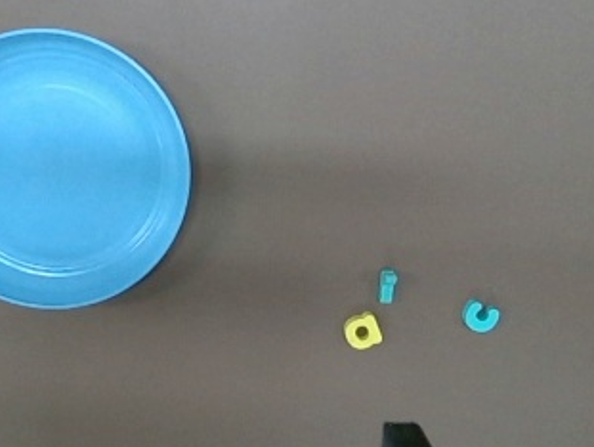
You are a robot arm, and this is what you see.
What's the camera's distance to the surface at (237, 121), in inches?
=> 21in.
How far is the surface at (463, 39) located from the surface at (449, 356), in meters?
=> 0.24m.
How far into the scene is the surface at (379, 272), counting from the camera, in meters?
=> 0.57m.
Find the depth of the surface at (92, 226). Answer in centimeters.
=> 53cm.
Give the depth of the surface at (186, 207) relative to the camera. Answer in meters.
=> 0.51m.
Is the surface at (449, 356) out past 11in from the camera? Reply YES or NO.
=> YES.
